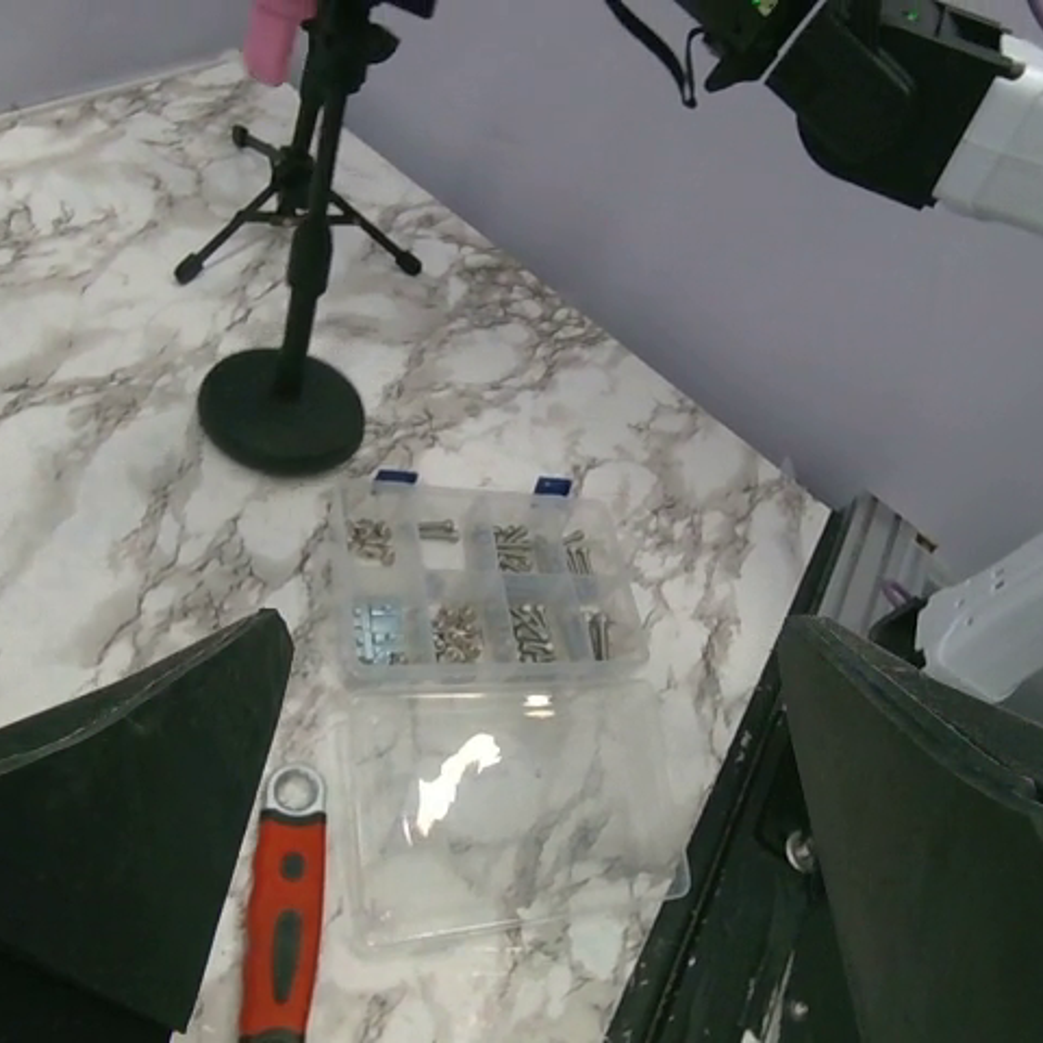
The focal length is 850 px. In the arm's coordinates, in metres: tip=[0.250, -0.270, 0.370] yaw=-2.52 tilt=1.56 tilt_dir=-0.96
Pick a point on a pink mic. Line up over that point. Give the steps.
Pink mic: pixel (277, 48)
Going straight down, the gripper lands at: (248, 996)
Offset right in the image ~ -0.105 m (measured parallel to the ground, though from here the point appears right of the landing spot)
Offset up in the image ~ 0.357 m
Image right, in the arm's axes = (cos(yaw), sin(yaw)) = (cos(-2.52), sin(-2.52)) = (-0.813, -0.582)
Image up, in the arm's axes = (-sin(yaw), cos(yaw)) = (0.582, -0.813)
Move = offset right * image right + offset up * image up = -0.105 * (-0.813, -0.582) + 0.357 * (0.582, -0.813) = (0.293, -0.229) m
Goal = tip + move = (0.250, -0.270) + (0.293, -0.229) = (0.543, -0.499) m
Length of the move = sqrt(0.293**2 + (-0.229)**2) = 0.372 m
Lined up before moving (within 0.02 m)? 0.372 >= 0.02, so no
